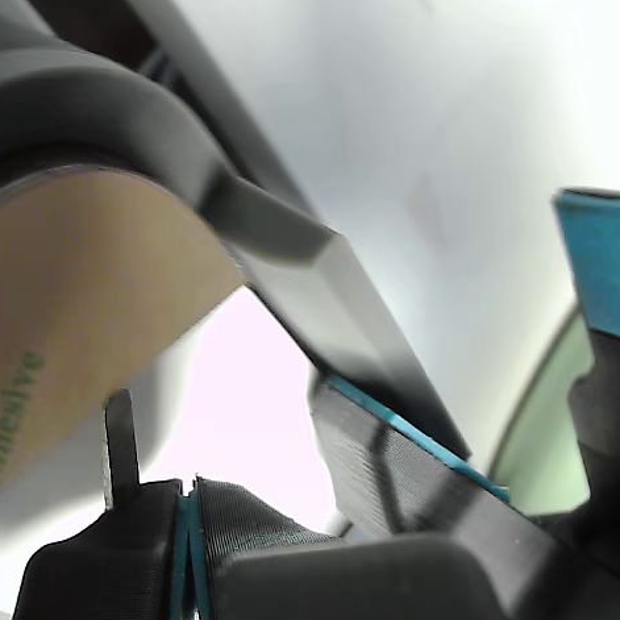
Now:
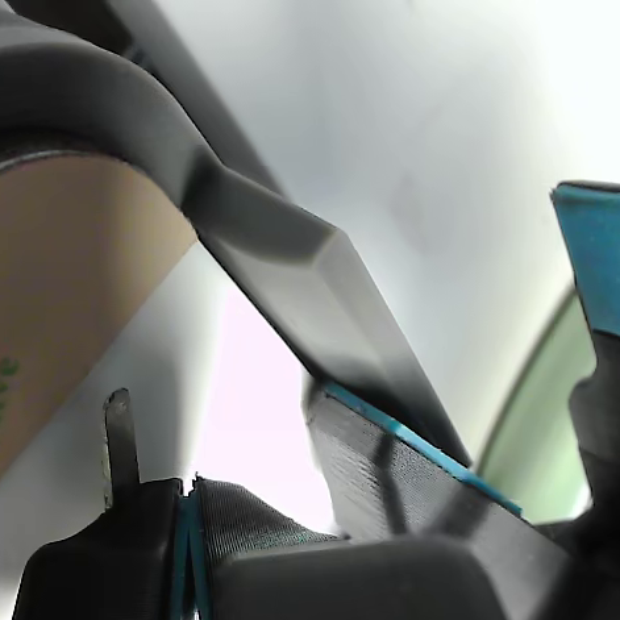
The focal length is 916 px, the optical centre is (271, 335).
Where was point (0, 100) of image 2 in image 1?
[29, 116]
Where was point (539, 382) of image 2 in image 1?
[553, 379]
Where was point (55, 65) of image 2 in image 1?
[80, 84]
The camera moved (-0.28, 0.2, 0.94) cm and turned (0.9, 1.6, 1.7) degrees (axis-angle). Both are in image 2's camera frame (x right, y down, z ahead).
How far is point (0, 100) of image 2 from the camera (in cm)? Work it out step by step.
In image 1: (29, 116)
Lens distortion: too large to triangulate
Depth: about 9.0 cm
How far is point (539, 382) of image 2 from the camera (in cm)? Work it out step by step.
In image 1: (553, 379)
Lens distortion: too large to triangulate
Depth: about 53.7 cm
